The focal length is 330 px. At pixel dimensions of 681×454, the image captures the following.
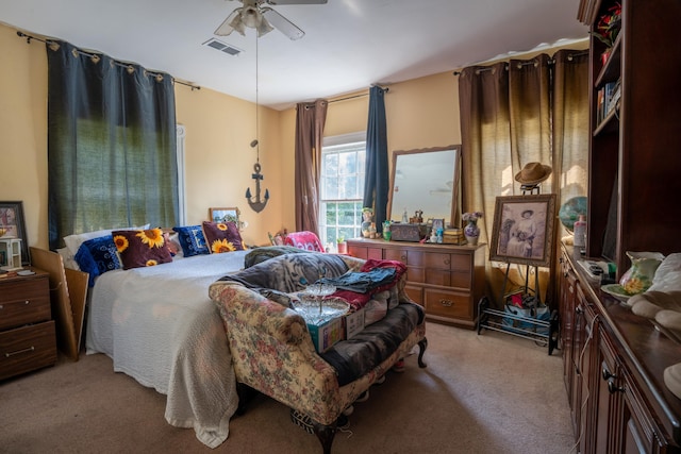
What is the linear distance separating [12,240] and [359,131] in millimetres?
3530

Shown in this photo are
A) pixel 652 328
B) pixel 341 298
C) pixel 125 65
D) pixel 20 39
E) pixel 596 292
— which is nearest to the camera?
pixel 652 328

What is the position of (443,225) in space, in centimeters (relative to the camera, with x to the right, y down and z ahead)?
(107, -1, 344)

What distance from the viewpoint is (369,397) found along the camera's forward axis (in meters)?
2.07

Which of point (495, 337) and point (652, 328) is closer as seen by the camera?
point (652, 328)

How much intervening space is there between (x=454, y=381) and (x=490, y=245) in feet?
4.75

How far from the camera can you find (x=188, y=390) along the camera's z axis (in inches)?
69.1

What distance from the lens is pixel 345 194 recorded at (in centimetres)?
457

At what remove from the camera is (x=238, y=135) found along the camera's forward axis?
14.7ft

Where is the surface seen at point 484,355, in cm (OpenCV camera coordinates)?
(115, 102, 263)

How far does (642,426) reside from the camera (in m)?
0.73

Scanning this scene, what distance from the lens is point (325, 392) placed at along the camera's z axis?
1.45 metres

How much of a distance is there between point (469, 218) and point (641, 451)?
270 cm

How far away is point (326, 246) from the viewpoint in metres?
4.79

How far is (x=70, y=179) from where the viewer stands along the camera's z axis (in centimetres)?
291

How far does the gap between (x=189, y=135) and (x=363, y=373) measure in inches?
136

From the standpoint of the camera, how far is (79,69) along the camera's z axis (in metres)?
2.95

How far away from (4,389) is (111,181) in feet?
5.95

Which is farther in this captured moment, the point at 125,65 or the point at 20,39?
the point at 125,65

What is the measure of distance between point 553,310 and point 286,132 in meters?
4.04

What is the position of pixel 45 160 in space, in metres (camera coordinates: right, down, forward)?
(-2.53, -0.57, 2.83)

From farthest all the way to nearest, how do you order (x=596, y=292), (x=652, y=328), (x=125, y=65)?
(x=125, y=65), (x=596, y=292), (x=652, y=328)

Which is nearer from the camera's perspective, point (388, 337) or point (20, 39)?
point (388, 337)
